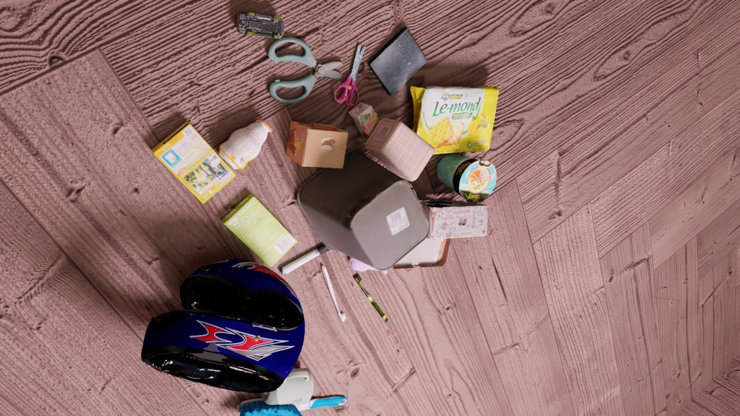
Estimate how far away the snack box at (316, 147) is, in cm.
109.6
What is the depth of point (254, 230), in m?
1.126
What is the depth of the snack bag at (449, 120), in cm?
125.8
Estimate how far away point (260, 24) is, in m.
0.975
